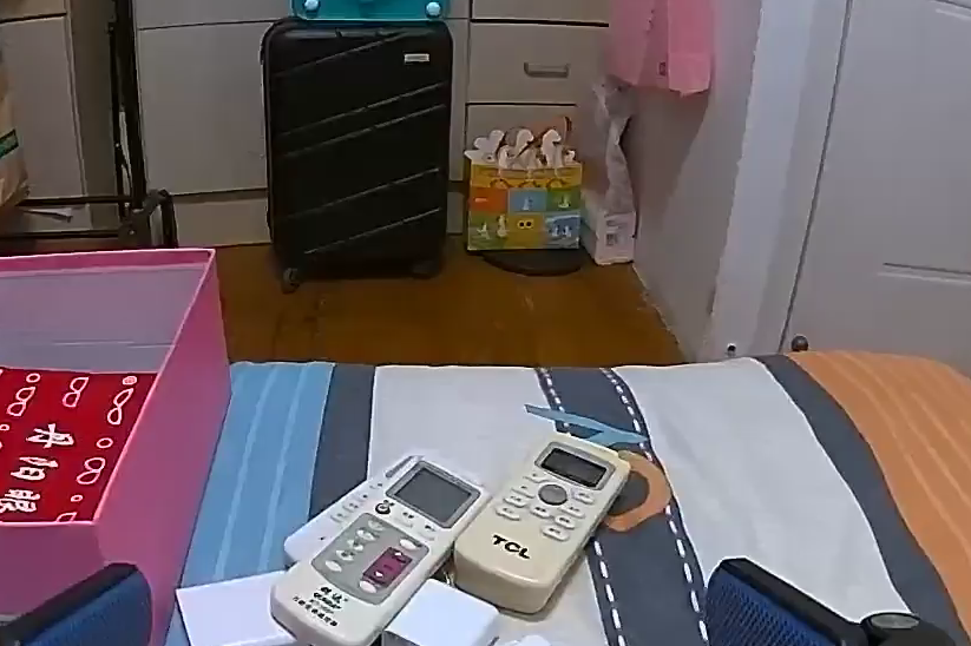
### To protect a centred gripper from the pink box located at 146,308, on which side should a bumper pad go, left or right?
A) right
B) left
B)

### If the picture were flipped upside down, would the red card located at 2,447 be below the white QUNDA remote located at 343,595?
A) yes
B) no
A)

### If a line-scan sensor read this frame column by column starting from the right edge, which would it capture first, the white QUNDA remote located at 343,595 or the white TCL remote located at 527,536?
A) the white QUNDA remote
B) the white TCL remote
B)

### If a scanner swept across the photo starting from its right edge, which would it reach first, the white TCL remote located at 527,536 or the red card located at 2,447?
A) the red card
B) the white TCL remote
B)

